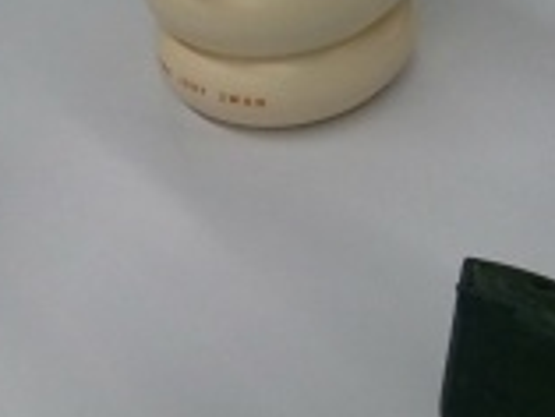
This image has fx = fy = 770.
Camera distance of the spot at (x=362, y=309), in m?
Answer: 0.243 m.
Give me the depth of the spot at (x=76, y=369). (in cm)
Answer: 23.4 cm.
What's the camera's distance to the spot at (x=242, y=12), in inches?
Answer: 10.2 in.
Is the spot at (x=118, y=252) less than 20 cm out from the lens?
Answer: No.
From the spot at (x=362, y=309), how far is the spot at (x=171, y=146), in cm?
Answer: 10.6 cm.
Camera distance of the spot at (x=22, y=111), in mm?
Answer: 328 mm.
